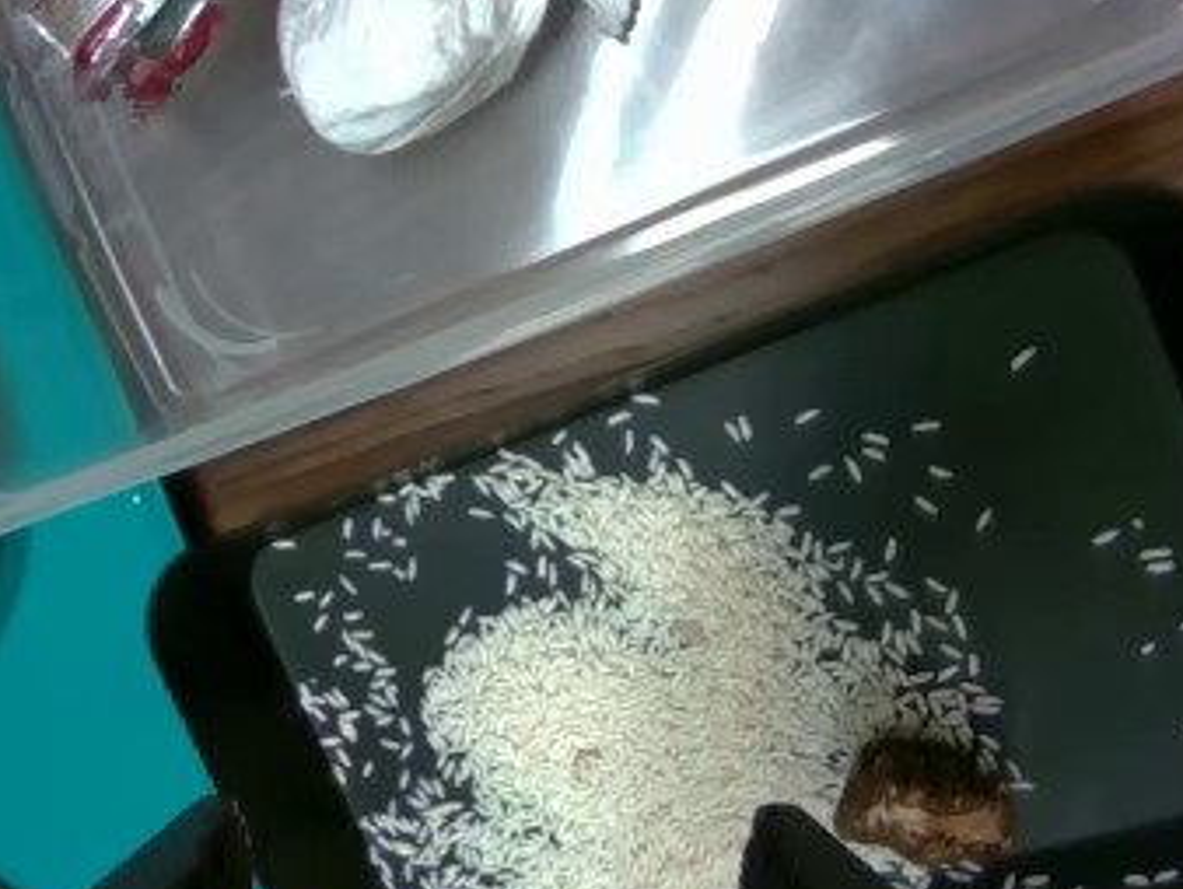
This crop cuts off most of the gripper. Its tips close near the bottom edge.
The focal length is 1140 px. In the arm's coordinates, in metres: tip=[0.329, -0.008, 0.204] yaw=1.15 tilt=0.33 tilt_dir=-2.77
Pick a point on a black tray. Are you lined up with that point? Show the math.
Black tray: at (1142, 421)
Where the gripper would land: (686, 425)
Gap right in the image ≈ 0.107 m
Gap up in the image ≈ 0.006 m
Image right, in the arm's axes = (cos(yaw), sin(yaw)) = (cos(1.15), sin(1.15)) = (0.408, 0.913)
Image up, in the arm's axes = (-sin(yaw), cos(yaw)) = (-0.913, 0.408)
Move = gap right · image right + gap up · image up = 0.107 · (0.408, 0.913) + 0.006 · (-0.913, 0.408) = (0.038, 0.100) m
Target = tip + move = (0.329, -0.008) + (0.038, 0.100) = (0.367, 0.092) m
Distance to move = √(0.038² + 0.100²) = 0.107 m
Lined up (within 0.02 m)? 0.107 ≥ 0.02, so no
